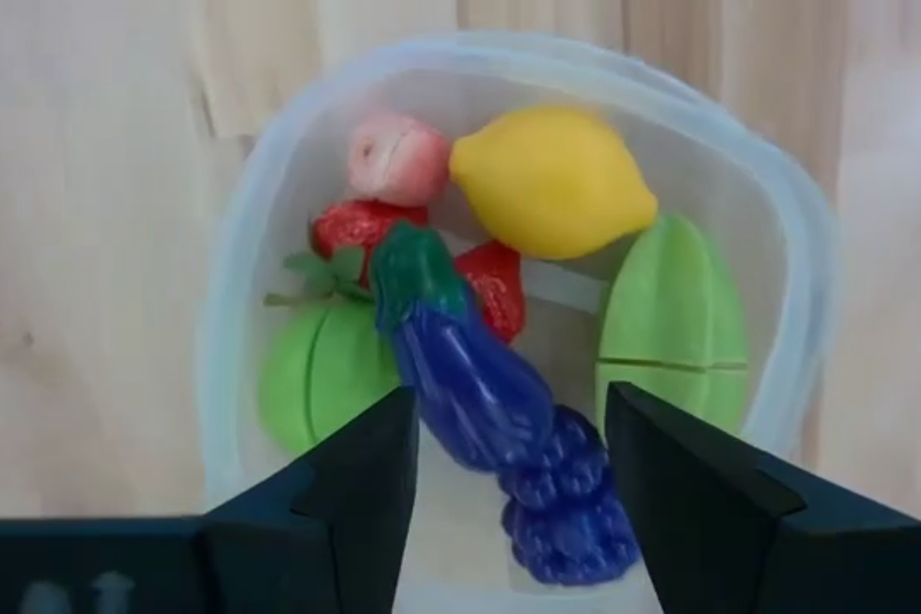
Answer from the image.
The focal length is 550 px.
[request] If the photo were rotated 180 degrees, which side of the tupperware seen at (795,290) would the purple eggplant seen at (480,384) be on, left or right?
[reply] right
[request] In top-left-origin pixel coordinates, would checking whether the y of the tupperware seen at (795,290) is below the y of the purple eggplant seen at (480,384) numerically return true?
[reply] yes
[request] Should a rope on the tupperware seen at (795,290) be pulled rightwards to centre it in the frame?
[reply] no
